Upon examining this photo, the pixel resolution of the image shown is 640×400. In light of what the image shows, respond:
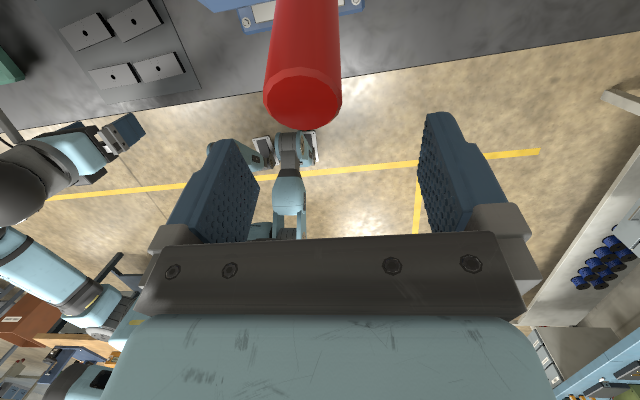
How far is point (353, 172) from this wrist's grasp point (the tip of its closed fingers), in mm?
1698

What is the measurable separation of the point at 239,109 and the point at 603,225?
2.498 meters

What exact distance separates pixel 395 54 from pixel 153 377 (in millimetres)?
629

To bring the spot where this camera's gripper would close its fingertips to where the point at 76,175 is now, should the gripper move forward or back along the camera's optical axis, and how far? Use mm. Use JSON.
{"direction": "forward", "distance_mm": 220}

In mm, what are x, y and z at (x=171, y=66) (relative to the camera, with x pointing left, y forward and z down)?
(342, 577, -307)

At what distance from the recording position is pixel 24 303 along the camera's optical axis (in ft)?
10.470

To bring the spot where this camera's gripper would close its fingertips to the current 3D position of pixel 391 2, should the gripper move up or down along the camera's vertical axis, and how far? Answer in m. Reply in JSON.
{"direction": "up", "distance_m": 0.358}

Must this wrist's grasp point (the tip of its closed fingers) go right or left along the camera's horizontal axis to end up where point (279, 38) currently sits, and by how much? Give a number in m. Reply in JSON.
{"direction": "left", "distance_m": 0.018}

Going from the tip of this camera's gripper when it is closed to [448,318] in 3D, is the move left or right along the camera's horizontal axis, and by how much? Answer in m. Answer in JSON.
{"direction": "right", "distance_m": 0.023}

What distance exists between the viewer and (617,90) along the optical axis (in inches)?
51.28

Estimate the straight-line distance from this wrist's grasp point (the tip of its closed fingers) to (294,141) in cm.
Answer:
102.5

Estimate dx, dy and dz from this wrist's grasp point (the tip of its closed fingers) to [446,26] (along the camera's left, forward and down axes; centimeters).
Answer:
(-24.7, 37.0, -32.3)

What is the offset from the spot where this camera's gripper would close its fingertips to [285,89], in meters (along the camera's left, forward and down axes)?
(0.015, -0.054, -0.011)

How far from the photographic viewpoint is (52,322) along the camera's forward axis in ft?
10.671

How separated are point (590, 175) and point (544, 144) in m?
0.451

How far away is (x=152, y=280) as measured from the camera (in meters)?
0.072

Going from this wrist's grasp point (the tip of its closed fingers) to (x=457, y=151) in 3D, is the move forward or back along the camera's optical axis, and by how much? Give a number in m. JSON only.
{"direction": "back", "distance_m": 0.040}

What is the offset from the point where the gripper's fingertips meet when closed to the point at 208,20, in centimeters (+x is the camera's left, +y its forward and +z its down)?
(23.9, 39.8, -35.5)

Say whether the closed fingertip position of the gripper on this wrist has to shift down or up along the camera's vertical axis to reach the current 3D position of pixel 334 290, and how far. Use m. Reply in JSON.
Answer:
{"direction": "down", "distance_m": 0.044}

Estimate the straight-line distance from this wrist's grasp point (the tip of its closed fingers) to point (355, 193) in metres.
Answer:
1.813
